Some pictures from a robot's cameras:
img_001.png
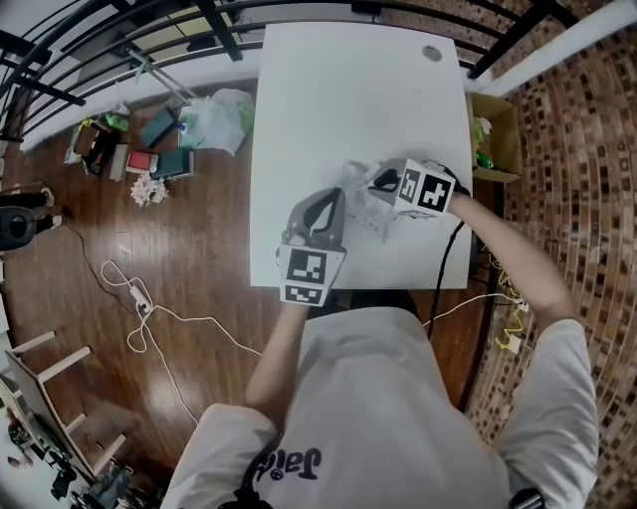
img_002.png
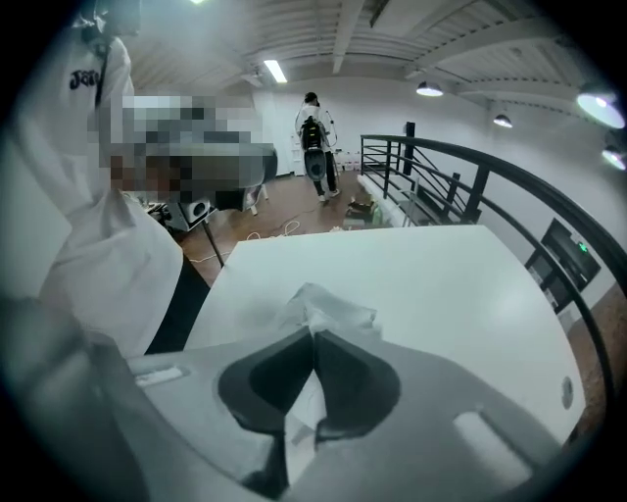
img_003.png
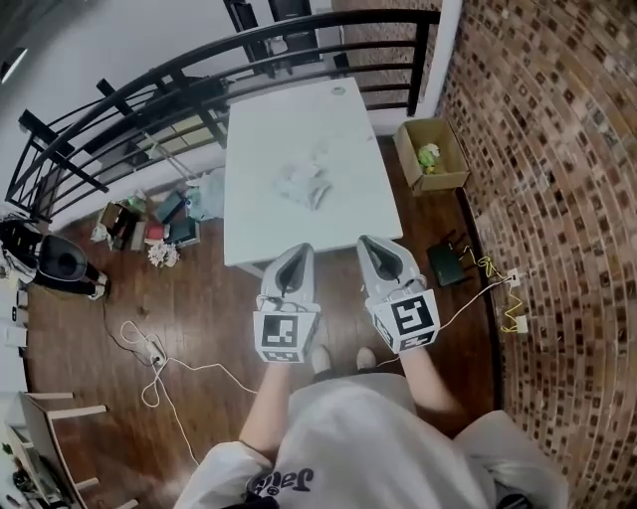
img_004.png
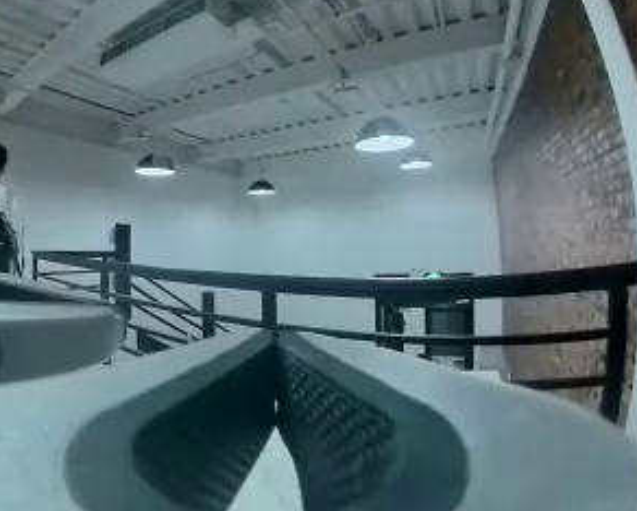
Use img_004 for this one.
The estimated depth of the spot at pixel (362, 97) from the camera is 4.26 m.
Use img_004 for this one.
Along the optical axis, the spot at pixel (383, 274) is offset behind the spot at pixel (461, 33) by 4.02 m.
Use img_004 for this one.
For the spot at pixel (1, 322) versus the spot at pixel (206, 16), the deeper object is the spot at pixel (206, 16).
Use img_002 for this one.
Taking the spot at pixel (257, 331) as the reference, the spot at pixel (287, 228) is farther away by 1.81 m.
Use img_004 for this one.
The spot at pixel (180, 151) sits 5.68 m from the camera.
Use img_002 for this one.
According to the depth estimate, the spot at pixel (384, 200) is 2.02 m from the camera.
